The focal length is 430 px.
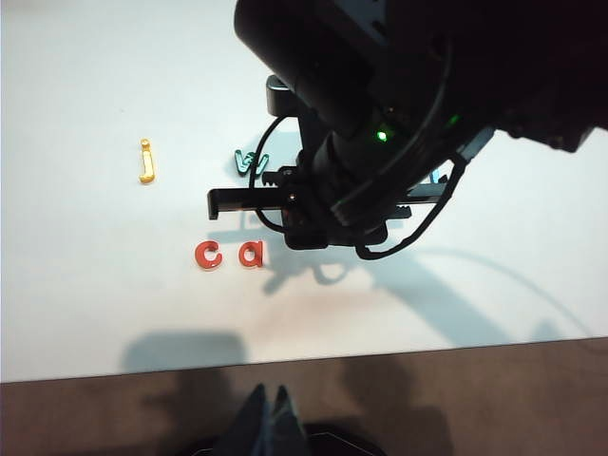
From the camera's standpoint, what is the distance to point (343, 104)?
0.176 meters

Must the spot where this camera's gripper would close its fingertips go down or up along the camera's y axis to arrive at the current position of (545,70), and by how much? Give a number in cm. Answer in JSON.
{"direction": "up", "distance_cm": 7.7}

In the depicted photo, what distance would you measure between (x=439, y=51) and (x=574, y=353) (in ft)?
3.639

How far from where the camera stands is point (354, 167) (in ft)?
0.651

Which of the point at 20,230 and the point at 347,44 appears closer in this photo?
the point at 347,44

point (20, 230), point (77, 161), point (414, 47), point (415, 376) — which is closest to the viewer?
point (414, 47)

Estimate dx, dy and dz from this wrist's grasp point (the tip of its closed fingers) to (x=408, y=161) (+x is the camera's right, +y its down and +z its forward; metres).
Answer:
(0.044, -0.062, 0.059)

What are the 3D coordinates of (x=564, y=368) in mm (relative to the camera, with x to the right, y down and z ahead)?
(582, 320, 998)

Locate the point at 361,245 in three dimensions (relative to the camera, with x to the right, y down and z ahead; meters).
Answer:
(0.034, 0.011, 0.298)

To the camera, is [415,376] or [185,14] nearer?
[185,14]

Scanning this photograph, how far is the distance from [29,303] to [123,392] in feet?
1.874

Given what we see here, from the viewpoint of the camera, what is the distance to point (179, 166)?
1.333 ft

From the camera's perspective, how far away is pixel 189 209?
0.394 metres

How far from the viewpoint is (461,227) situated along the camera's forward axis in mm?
430

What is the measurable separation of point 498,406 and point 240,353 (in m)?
0.813

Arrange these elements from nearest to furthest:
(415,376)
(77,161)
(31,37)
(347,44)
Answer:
(347,44) → (77,161) → (31,37) → (415,376)

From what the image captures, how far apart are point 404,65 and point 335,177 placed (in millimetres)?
88

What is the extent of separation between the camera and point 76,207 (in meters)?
0.379

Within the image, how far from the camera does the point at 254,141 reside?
42.7 centimetres

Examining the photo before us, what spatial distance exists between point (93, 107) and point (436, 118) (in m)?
0.381

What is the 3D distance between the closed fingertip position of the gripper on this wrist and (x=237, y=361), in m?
0.277

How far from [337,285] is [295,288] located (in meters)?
0.038

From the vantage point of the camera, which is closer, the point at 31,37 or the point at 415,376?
the point at 31,37

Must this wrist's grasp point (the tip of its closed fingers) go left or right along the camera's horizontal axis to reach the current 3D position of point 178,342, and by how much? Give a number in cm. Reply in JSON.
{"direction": "left", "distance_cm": 10.1}

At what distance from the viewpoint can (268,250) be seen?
392mm

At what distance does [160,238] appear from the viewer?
381mm

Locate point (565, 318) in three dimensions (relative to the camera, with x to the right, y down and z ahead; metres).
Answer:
(0.243, 0.086, 0.415)
